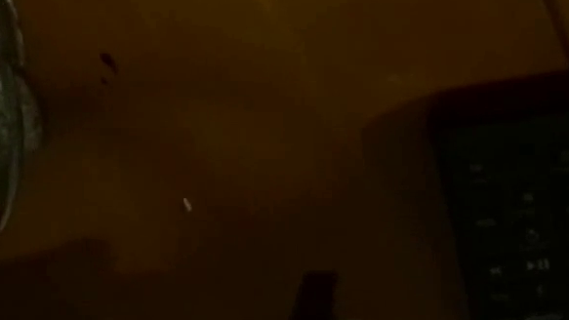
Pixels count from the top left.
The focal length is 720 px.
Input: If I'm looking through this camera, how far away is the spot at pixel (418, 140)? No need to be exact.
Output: Around 23 centimeters.
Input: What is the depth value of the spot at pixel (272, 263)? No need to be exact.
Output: I'd estimate 27 centimeters.
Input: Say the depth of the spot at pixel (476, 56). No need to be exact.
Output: About 22 centimeters from the camera.
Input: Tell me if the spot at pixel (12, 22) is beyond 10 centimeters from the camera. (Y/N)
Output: Y.
